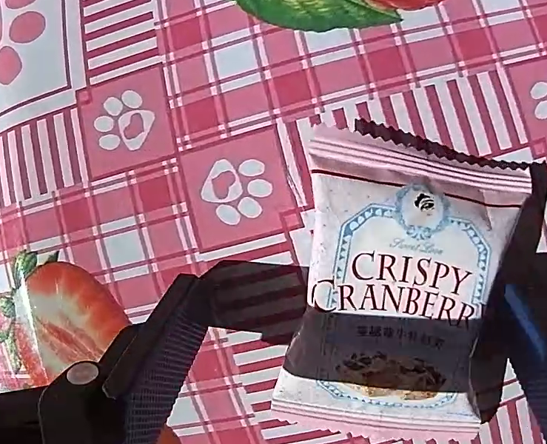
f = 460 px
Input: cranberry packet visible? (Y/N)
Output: Y
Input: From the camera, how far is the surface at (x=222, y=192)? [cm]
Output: roughly 13 centimetres
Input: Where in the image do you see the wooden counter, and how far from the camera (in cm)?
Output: wooden counter not visible
